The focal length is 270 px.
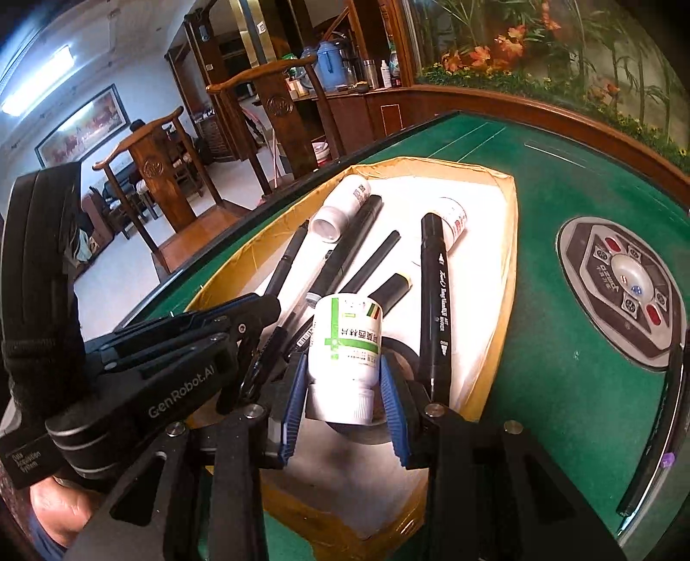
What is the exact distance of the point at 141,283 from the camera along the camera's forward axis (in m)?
1.761

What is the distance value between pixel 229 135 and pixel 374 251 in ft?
12.501

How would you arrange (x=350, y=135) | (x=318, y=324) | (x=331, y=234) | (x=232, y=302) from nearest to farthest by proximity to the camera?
(x=318, y=324)
(x=232, y=302)
(x=331, y=234)
(x=350, y=135)

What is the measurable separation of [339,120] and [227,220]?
969 millimetres

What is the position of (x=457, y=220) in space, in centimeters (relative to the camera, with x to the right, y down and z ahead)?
(9.0, -5.5, 19.1)

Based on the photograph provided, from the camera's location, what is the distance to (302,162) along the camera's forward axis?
0.956 meters

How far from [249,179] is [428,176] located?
280.1cm

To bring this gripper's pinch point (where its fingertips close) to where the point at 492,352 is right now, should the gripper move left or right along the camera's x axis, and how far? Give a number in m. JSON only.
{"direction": "right", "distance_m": 0.061}

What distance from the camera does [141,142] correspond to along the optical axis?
0.713 m

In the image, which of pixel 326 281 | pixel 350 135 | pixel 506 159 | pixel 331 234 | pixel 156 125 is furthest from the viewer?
pixel 350 135

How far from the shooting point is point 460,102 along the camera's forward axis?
3.084ft

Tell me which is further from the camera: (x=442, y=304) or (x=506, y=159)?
(x=506, y=159)

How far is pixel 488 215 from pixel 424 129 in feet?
1.120

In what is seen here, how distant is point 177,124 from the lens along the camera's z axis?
78.0cm

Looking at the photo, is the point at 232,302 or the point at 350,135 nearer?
the point at 232,302

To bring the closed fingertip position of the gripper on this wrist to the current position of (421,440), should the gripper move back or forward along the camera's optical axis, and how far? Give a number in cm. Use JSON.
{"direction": "back", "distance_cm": 6.1}

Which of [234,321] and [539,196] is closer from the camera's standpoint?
[234,321]

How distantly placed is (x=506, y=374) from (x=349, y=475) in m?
0.107

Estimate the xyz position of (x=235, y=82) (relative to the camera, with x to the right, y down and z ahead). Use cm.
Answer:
(-38.2, -73.2, 66.0)

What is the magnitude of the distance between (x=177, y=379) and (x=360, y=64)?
5.488ft

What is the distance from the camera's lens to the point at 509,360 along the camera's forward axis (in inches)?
5.43

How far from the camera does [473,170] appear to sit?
0.207 m

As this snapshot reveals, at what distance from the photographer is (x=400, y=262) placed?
0.681 feet

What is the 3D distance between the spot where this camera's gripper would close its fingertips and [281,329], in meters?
0.069

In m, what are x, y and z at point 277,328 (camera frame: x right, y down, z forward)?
(-0.047, 0.027, 0.182)

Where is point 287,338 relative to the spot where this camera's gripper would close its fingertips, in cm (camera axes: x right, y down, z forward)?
(-3.9, -0.3, 4.8)

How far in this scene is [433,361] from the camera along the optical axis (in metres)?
0.117
